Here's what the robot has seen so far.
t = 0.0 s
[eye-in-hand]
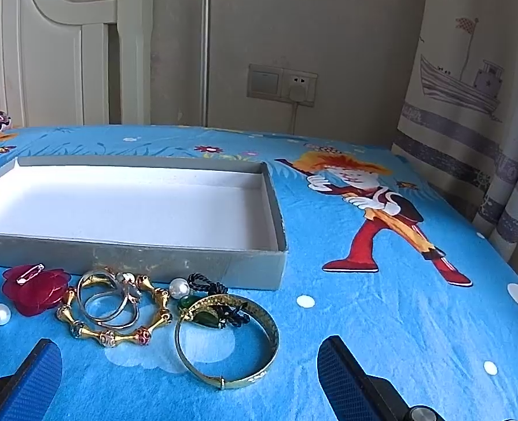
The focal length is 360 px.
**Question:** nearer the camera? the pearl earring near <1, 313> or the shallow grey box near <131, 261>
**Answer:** Going with the pearl earring.

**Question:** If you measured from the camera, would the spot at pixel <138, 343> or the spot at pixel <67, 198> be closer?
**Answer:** Looks like the spot at pixel <138, 343>.

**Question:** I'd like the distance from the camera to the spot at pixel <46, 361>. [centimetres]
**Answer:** It's roughly 8.4 centimetres from the lens.

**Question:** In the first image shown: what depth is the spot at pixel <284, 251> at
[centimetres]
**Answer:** Looks like 22.9 centimetres.

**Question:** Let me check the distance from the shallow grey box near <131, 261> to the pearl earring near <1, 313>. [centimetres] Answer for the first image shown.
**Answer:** It comes to 9.3 centimetres.

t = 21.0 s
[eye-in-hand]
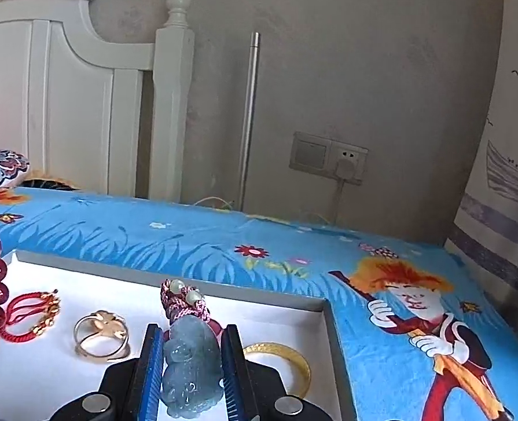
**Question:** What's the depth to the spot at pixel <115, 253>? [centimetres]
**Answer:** About 36.4 centimetres from the camera.

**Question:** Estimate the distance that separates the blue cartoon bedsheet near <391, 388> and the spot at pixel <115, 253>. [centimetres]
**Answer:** 30.5 centimetres

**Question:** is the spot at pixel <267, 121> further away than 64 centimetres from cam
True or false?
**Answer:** True.

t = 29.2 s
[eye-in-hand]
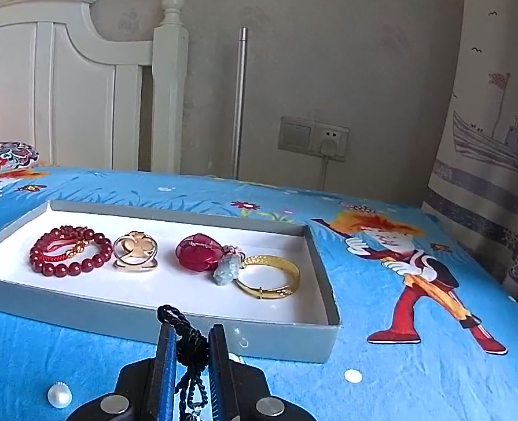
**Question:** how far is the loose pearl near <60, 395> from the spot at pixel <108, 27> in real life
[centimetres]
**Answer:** My estimate is 104.3 centimetres.

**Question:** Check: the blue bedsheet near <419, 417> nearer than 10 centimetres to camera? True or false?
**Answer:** False.

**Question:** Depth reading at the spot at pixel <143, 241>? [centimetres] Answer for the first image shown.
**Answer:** About 27.4 centimetres from the camera.

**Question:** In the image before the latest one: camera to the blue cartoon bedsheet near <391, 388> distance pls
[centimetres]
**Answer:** Its depth is about 24.0 centimetres.

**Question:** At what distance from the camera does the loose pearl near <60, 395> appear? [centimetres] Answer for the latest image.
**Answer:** Maybe 15.0 centimetres.

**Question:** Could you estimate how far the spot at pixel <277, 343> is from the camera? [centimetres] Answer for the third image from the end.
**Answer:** 18.9 centimetres or so.

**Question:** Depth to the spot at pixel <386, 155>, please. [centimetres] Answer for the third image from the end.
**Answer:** The spot at pixel <386, 155> sits about 63.0 centimetres away.

